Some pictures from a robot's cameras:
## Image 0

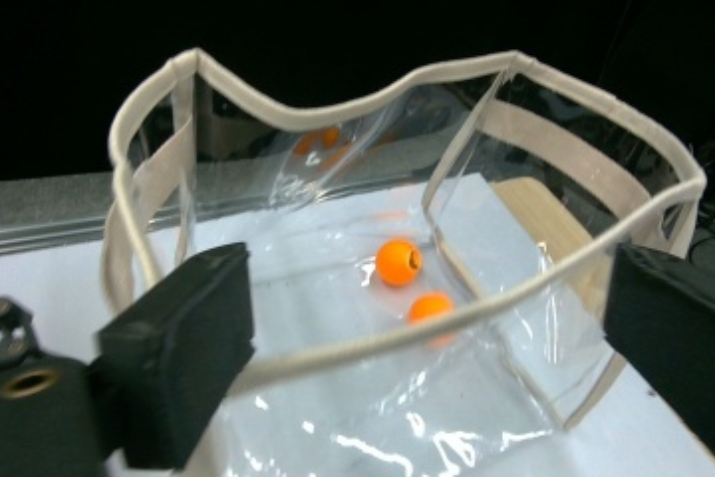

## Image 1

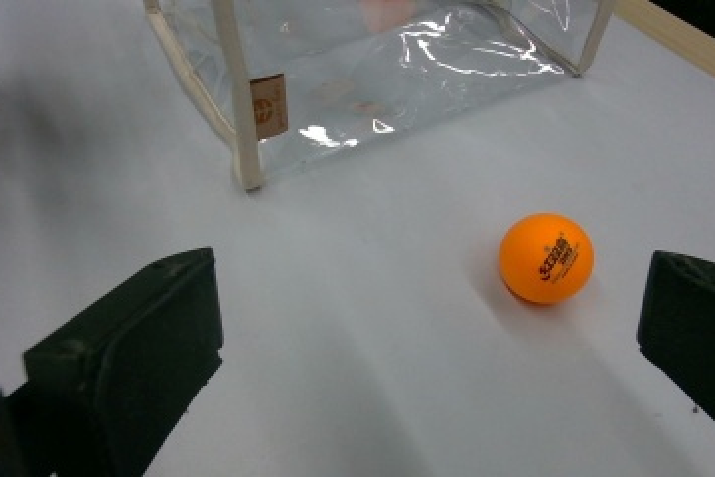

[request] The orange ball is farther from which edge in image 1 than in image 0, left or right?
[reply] left
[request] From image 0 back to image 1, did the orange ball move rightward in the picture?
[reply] yes
